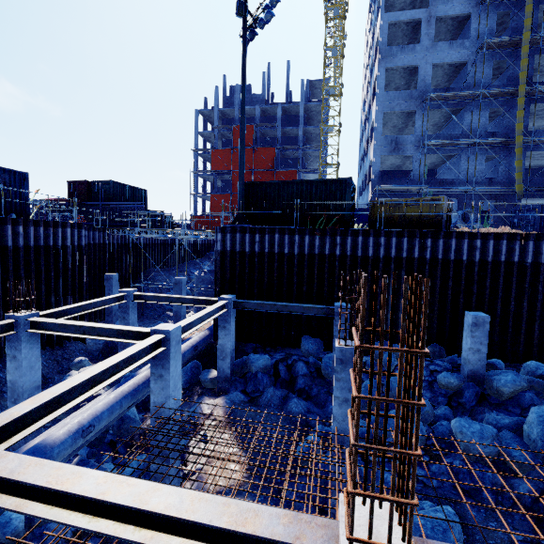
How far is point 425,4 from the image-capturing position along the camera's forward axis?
30.4 m

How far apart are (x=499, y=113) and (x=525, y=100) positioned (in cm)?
321

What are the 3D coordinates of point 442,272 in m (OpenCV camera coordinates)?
(7.78, 0.02, 13.69)

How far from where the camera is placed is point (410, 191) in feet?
91.8

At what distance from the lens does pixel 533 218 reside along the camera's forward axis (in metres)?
21.9

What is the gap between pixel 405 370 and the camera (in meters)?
2.74

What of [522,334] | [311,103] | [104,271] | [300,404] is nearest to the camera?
[300,404]

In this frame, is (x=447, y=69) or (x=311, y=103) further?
(x=311, y=103)

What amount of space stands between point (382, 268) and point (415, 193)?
57.0 feet

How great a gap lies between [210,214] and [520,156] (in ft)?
145

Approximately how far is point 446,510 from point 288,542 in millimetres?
6618

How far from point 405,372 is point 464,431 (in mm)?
8554

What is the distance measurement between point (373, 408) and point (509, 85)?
3053cm

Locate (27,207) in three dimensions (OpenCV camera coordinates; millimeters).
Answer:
(-13300, -3552, 16265)

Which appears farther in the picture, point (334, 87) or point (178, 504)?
point (334, 87)

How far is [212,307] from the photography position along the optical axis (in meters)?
11.8

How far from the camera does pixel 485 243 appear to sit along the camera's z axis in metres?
13.2

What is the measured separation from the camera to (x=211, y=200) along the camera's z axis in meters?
55.0

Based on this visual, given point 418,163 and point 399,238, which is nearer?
point 399,238

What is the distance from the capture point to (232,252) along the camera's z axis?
15.6 metres

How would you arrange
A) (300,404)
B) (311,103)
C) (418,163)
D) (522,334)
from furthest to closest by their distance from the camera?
(311,103) → (418,163) → (522,334) → (300,404)

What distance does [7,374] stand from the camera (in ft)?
31.2

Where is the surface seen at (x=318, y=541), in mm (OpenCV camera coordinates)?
(409, 2386, 2734)
